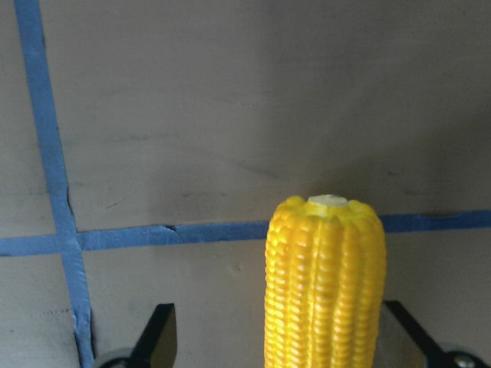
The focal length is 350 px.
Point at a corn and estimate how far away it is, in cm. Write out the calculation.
Position in the image: (326, 239)
Edges: (266, 280), (384, 282)
Apparent size = √((384 − 266)² + (282 − 280)²) = 118 px
Real size ≈ 4.8 cm
Depth = focal length × real size ÷ apparent size = 350 × 4.8 ÷ 118 = 14.2 cm
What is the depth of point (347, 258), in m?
0.134
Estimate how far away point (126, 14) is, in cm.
15.2
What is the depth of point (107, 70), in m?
0.157
